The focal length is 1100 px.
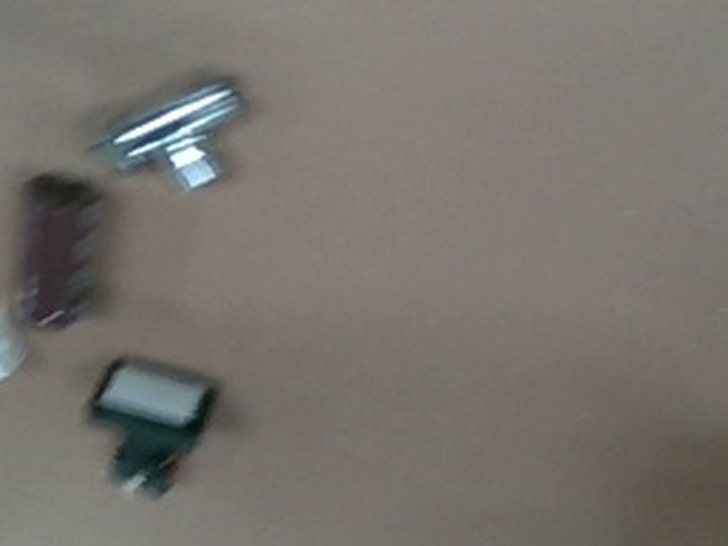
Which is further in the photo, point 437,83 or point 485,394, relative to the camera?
point 485,394

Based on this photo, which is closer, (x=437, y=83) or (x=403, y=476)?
(x=437, y=83)

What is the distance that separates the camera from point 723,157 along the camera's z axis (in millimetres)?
427

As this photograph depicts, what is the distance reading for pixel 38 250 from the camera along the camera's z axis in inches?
18.05

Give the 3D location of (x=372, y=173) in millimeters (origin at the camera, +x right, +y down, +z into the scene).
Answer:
(4, -40, 449)

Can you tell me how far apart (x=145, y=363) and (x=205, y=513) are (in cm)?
8.6

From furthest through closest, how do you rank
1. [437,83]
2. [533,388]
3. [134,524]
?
[134,524], [533,388], [437,83]

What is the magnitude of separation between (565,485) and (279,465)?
13.3 cm

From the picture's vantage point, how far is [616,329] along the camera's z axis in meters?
0.465

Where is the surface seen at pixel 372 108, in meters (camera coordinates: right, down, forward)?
(0.004, -0.065, 0.437)

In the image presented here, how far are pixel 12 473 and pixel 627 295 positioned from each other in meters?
0.307

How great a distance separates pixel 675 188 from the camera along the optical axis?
43.5 cm

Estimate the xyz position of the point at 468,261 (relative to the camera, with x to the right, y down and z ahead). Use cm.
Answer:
(4.4, -0.5, 46.0)

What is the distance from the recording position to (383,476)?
1.684 feet

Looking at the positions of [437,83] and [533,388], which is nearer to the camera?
[437,83]

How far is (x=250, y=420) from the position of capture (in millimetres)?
508

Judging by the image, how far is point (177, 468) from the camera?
1.714 ft

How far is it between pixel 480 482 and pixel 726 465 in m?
0.111

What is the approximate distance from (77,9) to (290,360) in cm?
17.4

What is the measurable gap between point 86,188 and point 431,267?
0.149 metres

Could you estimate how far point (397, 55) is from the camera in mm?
426

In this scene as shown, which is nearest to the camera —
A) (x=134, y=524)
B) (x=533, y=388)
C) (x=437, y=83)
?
(x=437, y=83)

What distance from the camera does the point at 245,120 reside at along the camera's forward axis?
17.50 inches
